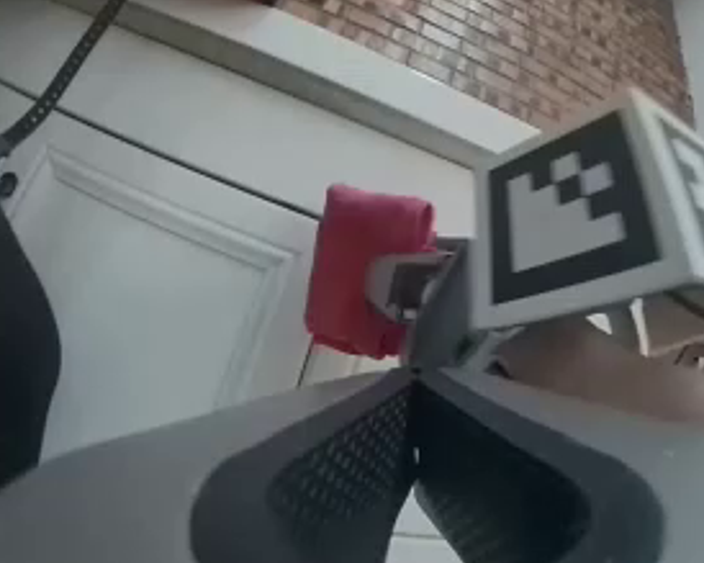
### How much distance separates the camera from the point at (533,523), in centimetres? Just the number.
7.2

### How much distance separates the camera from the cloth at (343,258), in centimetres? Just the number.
24.2

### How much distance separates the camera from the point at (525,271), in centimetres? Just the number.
10.0

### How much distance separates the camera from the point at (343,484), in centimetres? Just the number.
8.8

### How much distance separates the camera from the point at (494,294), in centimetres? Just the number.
10.7

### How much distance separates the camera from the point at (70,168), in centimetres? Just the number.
27.7

